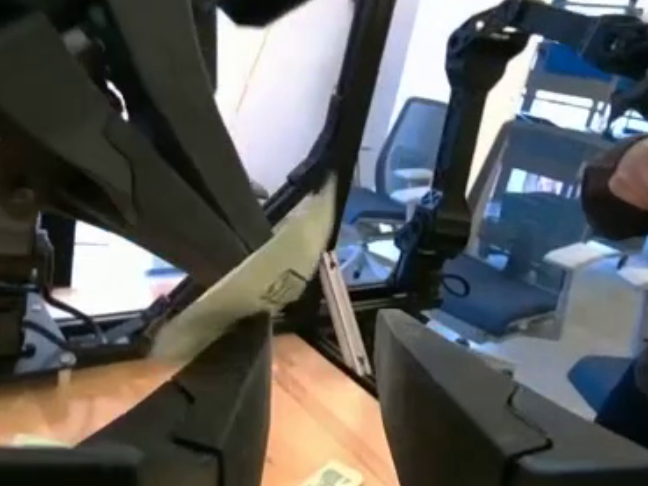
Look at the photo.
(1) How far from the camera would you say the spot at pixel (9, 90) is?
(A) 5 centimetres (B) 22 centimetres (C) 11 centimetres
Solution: (C) 11 centimetres
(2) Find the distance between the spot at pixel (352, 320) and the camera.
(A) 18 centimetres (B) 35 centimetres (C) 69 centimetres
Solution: (C) 69 centimetres
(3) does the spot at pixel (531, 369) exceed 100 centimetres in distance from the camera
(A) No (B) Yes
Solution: (B) Yes
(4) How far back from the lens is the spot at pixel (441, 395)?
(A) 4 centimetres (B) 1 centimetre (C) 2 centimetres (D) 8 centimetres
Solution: (D) 8 centimetres
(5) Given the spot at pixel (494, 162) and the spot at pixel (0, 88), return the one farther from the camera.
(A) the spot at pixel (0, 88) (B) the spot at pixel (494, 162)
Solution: (B) the spot at pixel (494, 162)
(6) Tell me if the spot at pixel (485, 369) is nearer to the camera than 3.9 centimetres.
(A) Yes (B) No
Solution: (B) No
